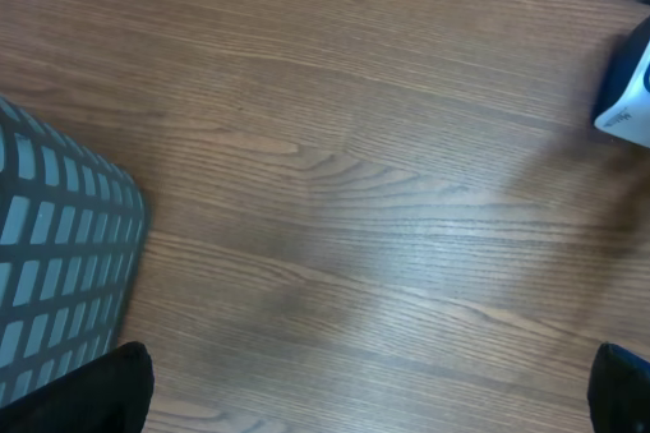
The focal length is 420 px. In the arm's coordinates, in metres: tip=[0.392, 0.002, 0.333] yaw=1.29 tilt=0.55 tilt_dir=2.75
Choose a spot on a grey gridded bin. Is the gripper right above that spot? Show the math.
Grey gridded bin: at (49, 205)
Going straight down, the gripper lands at: (340, 282)
Offset right in the image ≈ -0.174 m
Offset up in the image ≈ 0.055 m
Image right, in the arm's axes = (cos(yaw), sin(yaw)) = (cos(1.29), sin(1.29)) = (0.277, 0.961)
Image up, in the arm's axes = (-sin(yaw), cos(yaw)) = (-0.961, 0.277)
Move = offset right · image right + offset up · image up = -0.174 · (0.277, 0.961) + 0.055 · (-0.961, 0.277) = (-0.101, -0.152) m
Target = tip + move = (0.392, 0.002) + (-0.101, -0.152) = (0.291, -0.150) m
Distance to move = √((-0.101)² + (-0.152)²) = 0.182 m
Lined up (within 0.02 m)? 0.182 ≥ 0.02, so no
